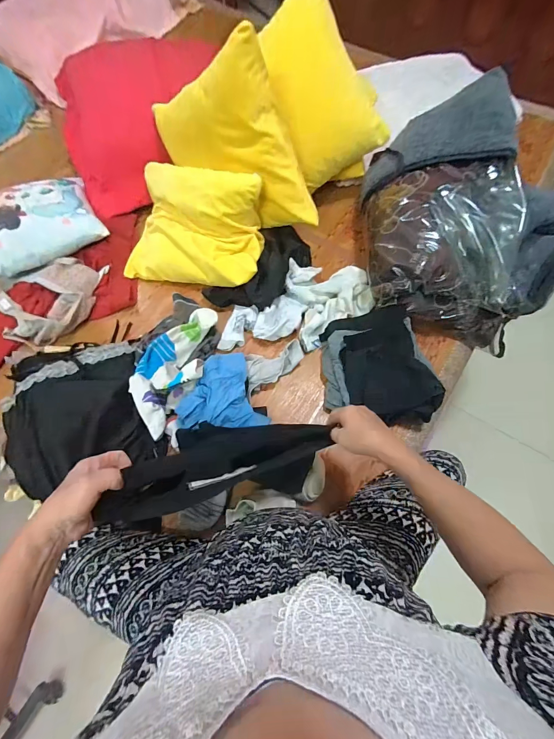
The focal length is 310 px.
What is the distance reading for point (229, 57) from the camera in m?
0.624

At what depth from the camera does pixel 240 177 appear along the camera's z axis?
731 mm

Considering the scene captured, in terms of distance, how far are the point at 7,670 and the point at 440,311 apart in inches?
34.44

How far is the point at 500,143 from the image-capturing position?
641mm

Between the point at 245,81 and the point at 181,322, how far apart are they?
1.544ft

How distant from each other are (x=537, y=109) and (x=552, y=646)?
1.411 metres

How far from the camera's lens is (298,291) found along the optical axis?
0.803 meters

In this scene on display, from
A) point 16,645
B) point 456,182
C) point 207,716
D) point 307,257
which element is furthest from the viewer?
point 307,257

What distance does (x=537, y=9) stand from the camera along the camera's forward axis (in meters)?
1.384

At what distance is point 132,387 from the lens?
644mm

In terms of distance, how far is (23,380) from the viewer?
644 millimetres

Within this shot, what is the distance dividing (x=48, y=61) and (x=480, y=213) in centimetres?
142.1

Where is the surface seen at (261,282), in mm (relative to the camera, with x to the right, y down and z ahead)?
(-36, -201, 772)

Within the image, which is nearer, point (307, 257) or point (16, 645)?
point (16, 645)

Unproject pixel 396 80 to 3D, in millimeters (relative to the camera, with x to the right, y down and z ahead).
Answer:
(363, -865, 1035)

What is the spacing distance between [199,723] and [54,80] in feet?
5.256

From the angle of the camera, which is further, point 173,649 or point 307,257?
point 307,257

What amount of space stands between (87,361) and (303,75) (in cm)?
79.5

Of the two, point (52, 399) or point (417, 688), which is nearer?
point (417, 688)

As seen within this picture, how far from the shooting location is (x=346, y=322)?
28.31 inches

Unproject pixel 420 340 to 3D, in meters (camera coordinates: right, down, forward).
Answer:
(0.356, -0.065, 0.787)

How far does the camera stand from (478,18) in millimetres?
1496

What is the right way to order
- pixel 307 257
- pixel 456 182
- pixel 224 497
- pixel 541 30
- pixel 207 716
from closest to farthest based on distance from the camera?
pixel 207 716 < pixel 224 497 < pixel 456 182 < pixel 307 257 < pixel 541 30
